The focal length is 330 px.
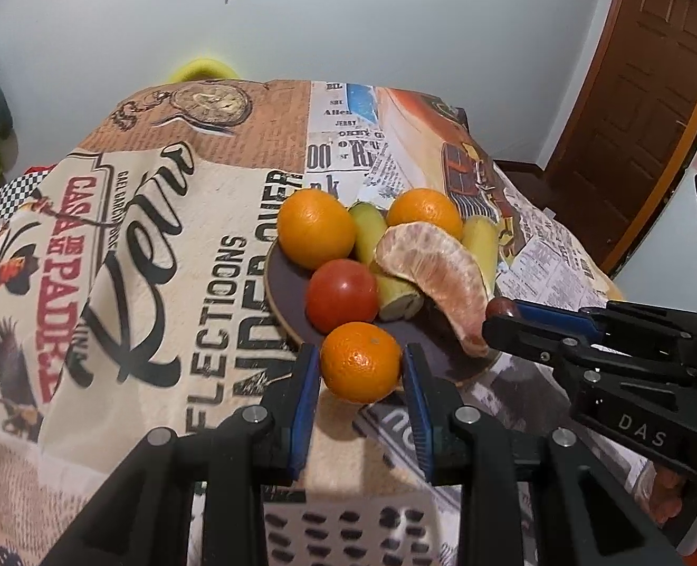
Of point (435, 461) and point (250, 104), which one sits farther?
point (250, 104)

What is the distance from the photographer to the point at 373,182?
365mm

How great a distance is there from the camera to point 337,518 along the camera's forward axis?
0.141 m

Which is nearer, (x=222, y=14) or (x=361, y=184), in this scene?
(x=361, y=184)

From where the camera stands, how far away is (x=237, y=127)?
391 mm

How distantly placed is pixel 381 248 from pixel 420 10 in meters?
1.355

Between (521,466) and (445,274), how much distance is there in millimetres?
153

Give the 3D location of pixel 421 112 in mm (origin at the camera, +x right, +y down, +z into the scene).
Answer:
(120, -285, 482)

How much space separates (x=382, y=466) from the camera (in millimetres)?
165

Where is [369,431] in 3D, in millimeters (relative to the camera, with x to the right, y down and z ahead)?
(12, 89, 180)

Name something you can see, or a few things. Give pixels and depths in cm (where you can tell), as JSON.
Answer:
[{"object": "small orange", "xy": [361, 361], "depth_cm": 11.3}, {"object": "dark round plate", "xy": [286, 290], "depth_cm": 22.2}, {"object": "wooden door", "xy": [653, 89]}, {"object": "red tomato", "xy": [343, 295], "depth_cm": 19.2}, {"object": "dark red grape", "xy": [501, 307], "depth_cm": 15.8}, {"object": "peeled citrus wedge", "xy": [442, 269], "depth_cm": 20.4}]

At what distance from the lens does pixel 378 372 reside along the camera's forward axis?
114 mm

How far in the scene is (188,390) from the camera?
17.5 centimetres

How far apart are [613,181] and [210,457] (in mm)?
2170

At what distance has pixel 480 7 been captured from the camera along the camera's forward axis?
3.220 ft

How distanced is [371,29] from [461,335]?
51.44 inches

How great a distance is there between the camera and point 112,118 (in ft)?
1.049

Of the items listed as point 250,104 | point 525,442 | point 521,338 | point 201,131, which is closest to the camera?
point 525,442
